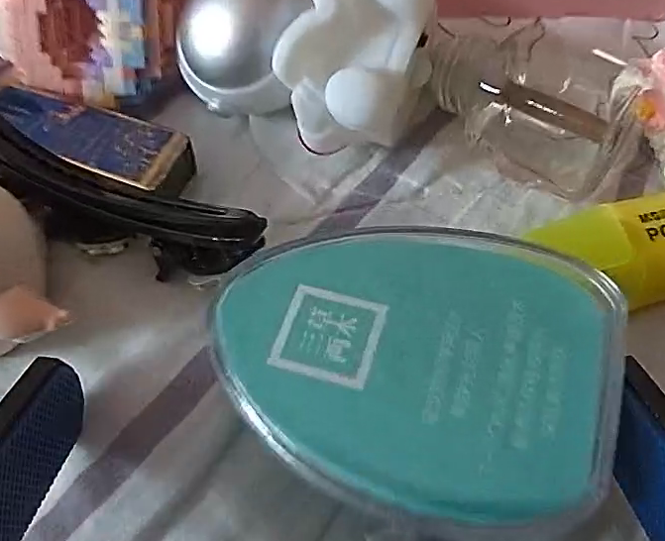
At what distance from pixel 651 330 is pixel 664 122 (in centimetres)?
5.5

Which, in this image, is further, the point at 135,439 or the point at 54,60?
the point at 54,60

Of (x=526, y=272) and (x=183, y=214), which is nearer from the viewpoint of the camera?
(x=526, y=272)

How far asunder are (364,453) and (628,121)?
114 millimetres

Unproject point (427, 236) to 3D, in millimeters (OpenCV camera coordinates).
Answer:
(17, -6, 108)

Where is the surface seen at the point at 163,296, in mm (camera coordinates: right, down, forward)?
(-37, 6, 130)

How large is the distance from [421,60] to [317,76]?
0.03 meters

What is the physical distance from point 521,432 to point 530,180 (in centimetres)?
8.1

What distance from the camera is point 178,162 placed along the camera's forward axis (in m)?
0.14

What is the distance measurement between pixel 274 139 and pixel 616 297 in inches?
3.79

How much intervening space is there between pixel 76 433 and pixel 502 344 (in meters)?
0.08

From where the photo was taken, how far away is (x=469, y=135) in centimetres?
15.8

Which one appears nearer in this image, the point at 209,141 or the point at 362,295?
the point at 362,295

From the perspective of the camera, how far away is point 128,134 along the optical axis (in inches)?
5.55

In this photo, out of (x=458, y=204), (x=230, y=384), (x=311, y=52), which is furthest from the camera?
(x=458, y=204)

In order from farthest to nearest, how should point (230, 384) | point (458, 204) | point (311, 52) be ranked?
point (458, 204)
point (311, 52)
point (230, 384)

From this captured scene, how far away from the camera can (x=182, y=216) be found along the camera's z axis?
0.12 metres

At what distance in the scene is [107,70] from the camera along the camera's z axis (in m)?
0.15

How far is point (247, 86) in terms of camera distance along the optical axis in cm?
14.4

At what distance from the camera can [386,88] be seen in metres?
0.13

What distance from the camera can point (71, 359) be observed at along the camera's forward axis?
0.396 feet

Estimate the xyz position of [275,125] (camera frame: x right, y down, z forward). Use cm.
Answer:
(-1.5, -3.9, 16.0)

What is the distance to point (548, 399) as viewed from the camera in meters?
0.09
